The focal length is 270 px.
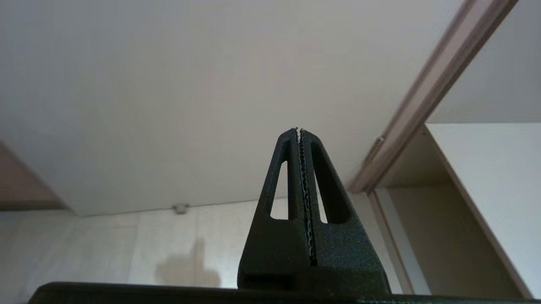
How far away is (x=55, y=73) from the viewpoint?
0.48 meters

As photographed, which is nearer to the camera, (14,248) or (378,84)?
(378,84)

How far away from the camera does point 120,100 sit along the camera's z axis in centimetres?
54.8

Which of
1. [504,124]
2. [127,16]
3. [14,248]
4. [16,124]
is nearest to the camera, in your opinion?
[127,16]

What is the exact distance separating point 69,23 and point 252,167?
1.753 ft

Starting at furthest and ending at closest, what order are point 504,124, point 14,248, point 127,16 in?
point 14,248
point 504,124
point 127,16

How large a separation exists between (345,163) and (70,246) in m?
0.90

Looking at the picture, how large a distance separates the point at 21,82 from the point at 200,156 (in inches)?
15.05

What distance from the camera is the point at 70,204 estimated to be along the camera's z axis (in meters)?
0.83

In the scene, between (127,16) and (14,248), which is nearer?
(127,16)

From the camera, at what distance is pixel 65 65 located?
47.0 centimetres

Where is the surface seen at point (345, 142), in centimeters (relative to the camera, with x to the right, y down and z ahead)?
(21.0, -3.4, 77.4)

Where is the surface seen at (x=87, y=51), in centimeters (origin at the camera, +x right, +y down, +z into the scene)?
(-31.0, -17.4, 45.5)

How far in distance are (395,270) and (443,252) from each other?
0.16m

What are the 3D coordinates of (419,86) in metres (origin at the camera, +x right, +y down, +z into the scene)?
(0.333, -0.154, 0.611)

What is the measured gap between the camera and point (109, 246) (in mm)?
860

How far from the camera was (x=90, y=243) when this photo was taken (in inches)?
33.84

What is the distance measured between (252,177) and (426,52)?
560 mm

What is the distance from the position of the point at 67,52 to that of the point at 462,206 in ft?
3.90

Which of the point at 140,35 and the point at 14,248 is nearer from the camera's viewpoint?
the point at 140,35

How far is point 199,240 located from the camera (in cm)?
89.9

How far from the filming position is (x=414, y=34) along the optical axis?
20.00 inches

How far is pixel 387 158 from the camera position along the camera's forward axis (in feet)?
2.75
